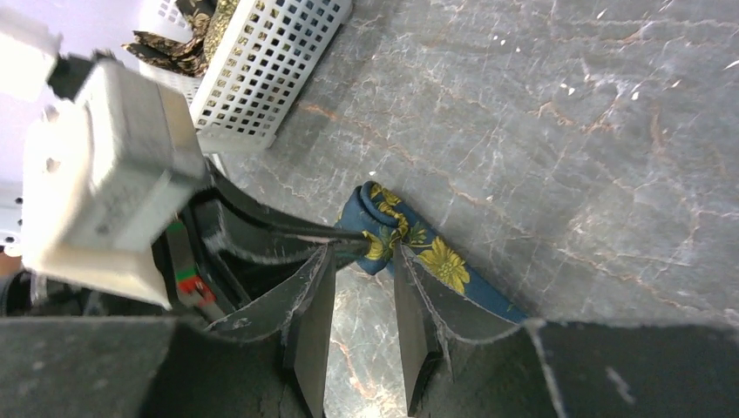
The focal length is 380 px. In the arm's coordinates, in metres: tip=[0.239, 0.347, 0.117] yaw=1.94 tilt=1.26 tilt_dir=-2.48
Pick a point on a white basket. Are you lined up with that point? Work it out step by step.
White basket: pixel (242, 96)
Where the gripper would land if lowered vertically: (477, 271)
Gap right in the image ≈ -0.190 m
Gap up in the image ≈ 0.170 m
Image right, in the arm's axes = (cos(yaw), sin(yaw)) = (cos(1.94), sin(1.94)) = (-0.361, 0.933)
Image up, in the arm's axes = (-sin(yaw), cos(yaw)) = (-0.933, -0.361)
Move = gap right × image right + gap up × image up = -0.190 × (-0.361, 0.933) + 0.170 × (-0.933, -0.361) = (-0.090, -0.239) m
Target = tip + move = (0.239, 0.347) + (-0.090, -0.239) = (0.149, 0.108) m
Length of the move = √((-0.090)² + (-0.239)²) = 0.255 m
Lined up (within 0.02 m)? 0.255 ≥ 0.02, so no
